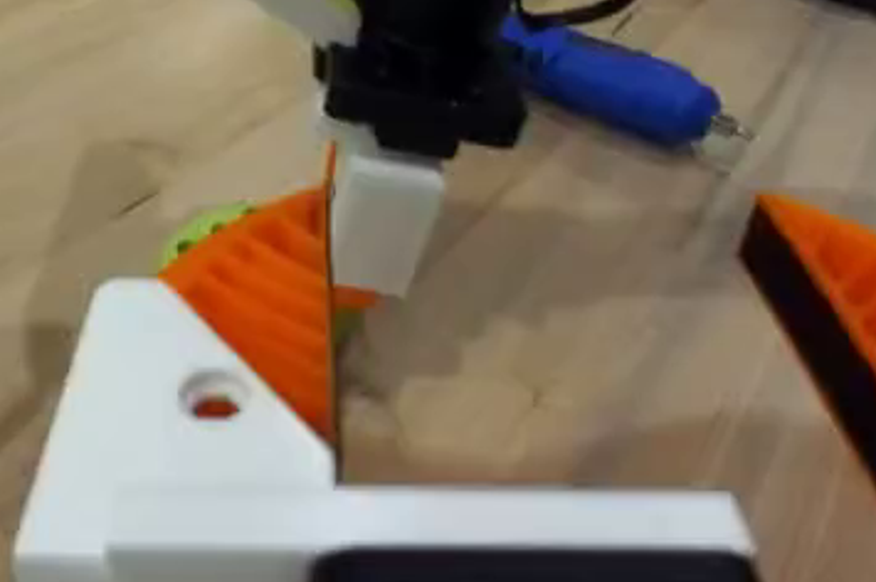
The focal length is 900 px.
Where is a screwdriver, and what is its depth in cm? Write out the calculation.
Pixel: (613, 82)
Endpoints: (610, 124), (636, 52)
Size in pixels = sqrt((636 - 610)**2 + (124 - 52)**2) = 77 px
Real size ~ 4.6 cm
Distance = focal length * real size / size in pixels = 900 * 4.6 / 77 = 53.8 cm
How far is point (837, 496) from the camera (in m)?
0.35
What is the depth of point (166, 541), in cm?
8.5
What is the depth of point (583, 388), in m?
0.38
